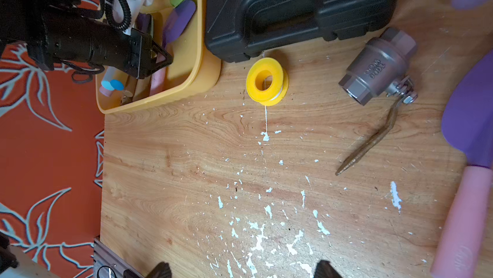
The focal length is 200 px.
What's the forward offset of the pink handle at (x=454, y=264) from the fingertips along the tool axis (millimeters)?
Approximately 53 mm.

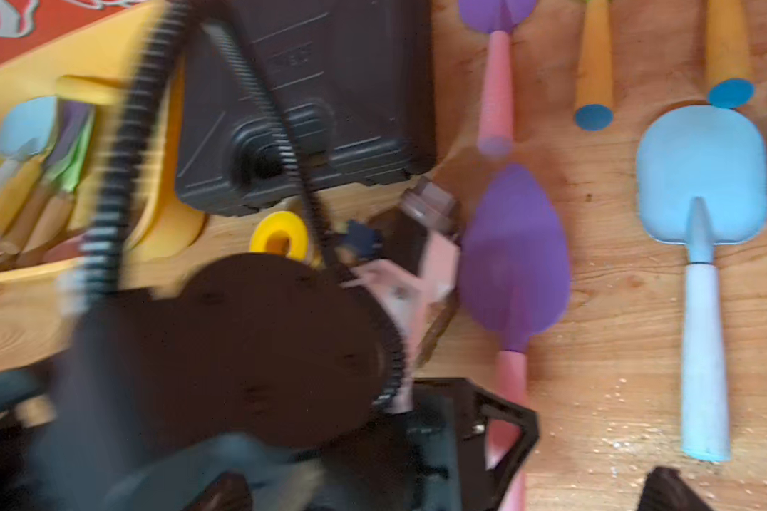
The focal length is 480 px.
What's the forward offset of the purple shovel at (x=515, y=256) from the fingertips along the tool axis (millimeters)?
Approximately 238 mm.

